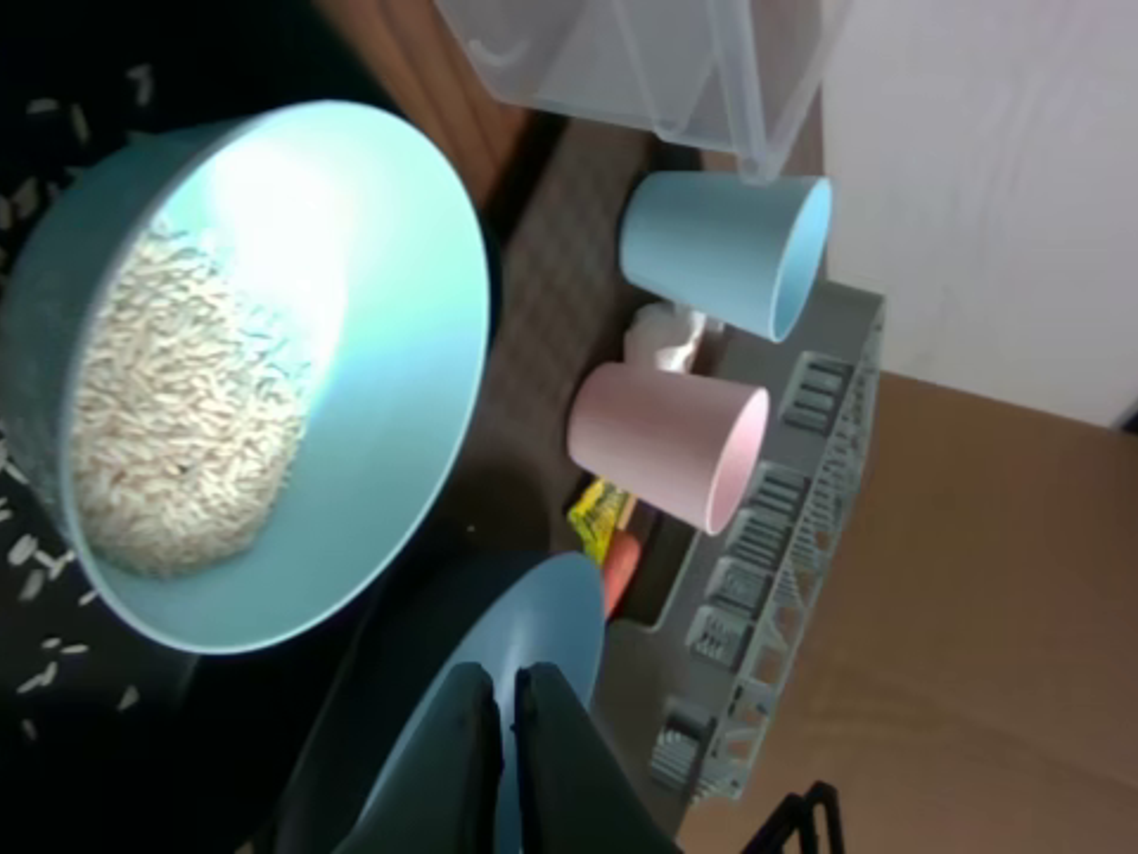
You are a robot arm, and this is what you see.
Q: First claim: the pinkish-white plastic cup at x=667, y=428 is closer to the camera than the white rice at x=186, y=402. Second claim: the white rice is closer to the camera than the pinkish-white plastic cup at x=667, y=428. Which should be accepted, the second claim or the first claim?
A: the second claim
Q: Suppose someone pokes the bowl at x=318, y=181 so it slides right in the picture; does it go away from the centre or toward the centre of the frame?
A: toward the centre
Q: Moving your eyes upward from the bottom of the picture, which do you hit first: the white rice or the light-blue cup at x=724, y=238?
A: the white rice
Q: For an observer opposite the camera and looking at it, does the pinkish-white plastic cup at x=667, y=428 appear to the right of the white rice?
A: no
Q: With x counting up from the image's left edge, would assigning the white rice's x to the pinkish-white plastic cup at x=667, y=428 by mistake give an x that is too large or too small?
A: too small
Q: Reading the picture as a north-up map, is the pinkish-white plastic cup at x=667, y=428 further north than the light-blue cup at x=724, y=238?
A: no
